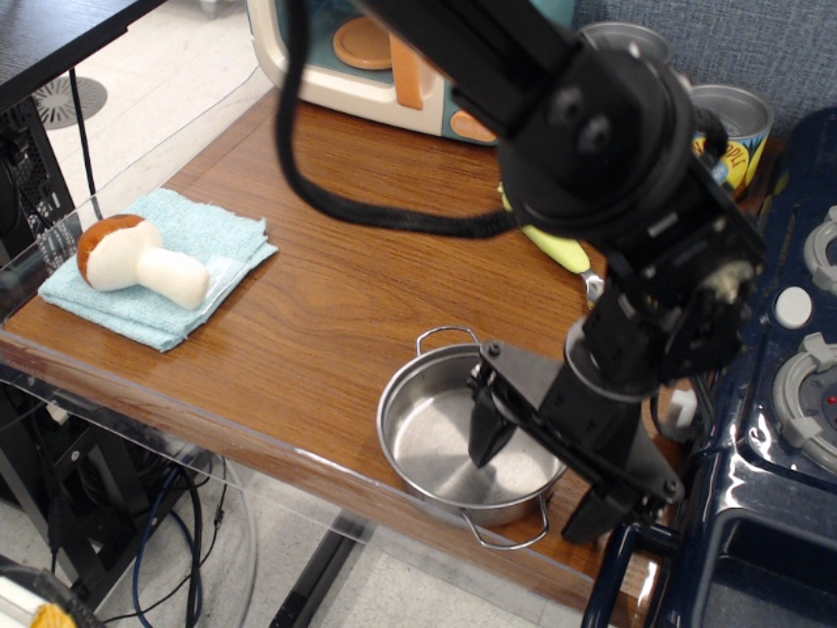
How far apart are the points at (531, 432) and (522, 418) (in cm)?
0.8
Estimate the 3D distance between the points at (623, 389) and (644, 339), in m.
0.030
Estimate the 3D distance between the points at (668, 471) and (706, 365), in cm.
6.5
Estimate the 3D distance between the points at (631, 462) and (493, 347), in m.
0.075
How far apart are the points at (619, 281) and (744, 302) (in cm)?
4.3
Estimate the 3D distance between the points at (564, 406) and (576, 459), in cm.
3.7
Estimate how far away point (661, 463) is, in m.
0.327
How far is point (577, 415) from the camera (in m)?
0.317
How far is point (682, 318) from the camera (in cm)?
24.5
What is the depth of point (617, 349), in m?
0.280
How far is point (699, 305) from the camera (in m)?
0.238
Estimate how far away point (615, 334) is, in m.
0.279
